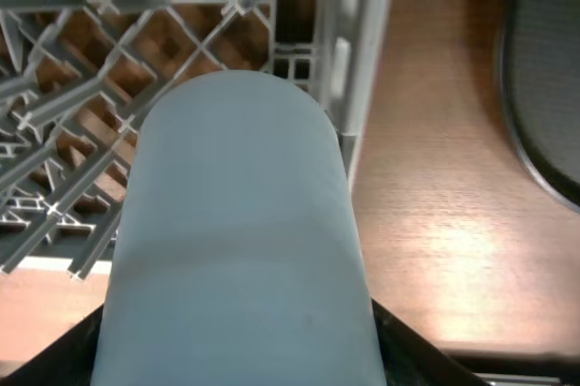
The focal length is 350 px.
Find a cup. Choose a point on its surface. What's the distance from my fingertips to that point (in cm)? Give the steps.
Where the fingertips would meet: pixel (238, 317), depth ~ 9.5 cm
Cup: pixel (236, 216), depth ~ 7.2 cm
Ahead = object depth - fingertip depth = 7.2 - 9.5 = -2.3 cm
Right of the fingertips ~ 0.0 cm
Down from the fingertips ~ -2.9 cm
Straight-line distance = sqrt(ahead**2 + right**2 + down**2) = sqrt((-2.3)**2 + 0.0**2 + (-2.9)**2) = 3.7 cm
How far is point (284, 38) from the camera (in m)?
0.224
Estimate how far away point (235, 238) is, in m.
0.069
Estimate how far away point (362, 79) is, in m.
0.143
